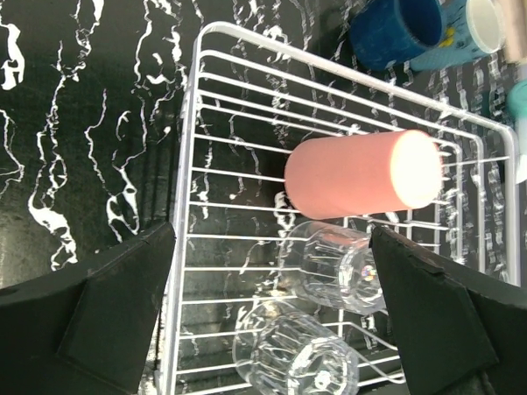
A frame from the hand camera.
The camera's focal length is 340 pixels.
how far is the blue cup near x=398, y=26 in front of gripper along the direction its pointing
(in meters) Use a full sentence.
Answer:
Projected onto the approach axis, the distance from the fingertips to the blue cup near x=398, y=26 comes to 0.300 m.
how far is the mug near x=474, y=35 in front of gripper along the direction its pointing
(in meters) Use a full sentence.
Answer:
Projected onto the approach axis, the distance from the fingertips to the mug near x=474, y=35 comes to 0.326 m.
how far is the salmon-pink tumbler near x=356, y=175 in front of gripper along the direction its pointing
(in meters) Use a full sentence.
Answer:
Projected onto the approach axis, the distance from the fingertips to the salmon-pink tumbler near x=356, y=175 comes to 0.104 m.
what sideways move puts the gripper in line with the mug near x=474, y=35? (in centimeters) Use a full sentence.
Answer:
To line the gripper up with the mug near x=474, y=35, it needs to move 23.8 cm to the right.
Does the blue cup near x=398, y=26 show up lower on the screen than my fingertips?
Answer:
No.
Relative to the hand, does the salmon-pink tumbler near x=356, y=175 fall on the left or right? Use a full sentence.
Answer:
For alignment with the salmon-pink tumbler near x=356, y=175, the direction of travel is right.
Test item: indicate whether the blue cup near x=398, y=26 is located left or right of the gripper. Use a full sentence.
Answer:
Relative to the gripper, the blue cup near x=398, y=26 is on the right.
